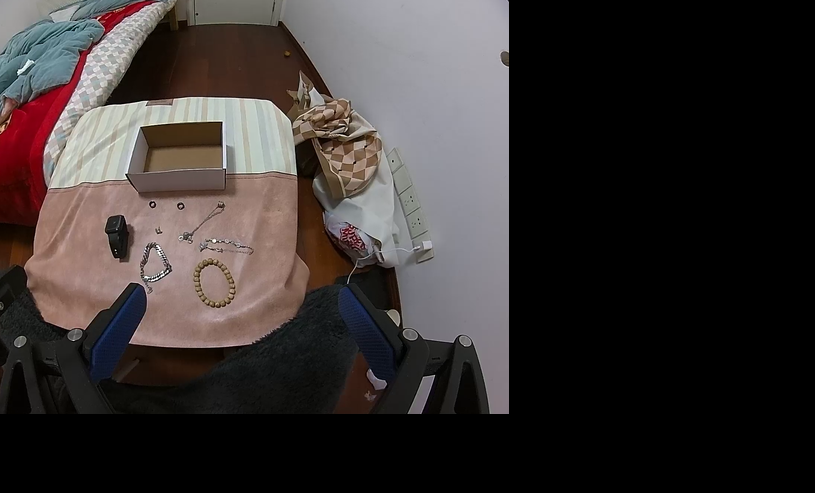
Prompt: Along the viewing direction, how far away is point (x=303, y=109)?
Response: around 0.956 meters

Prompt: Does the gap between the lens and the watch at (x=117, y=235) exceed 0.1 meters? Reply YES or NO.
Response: YES

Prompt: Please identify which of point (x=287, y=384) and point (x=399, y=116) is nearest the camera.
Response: point (x=287, y=384)

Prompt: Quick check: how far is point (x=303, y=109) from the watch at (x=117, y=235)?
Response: around 0.911 meters

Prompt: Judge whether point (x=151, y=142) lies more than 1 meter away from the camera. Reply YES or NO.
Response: NO

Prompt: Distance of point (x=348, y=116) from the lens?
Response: around 0.860 meters

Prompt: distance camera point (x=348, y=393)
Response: around 0.676 meters

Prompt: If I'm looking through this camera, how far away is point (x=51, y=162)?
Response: around 0.417 meters

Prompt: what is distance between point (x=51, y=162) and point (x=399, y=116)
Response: around 1.169 meters

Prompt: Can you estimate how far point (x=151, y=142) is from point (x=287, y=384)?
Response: around 0.528 meters

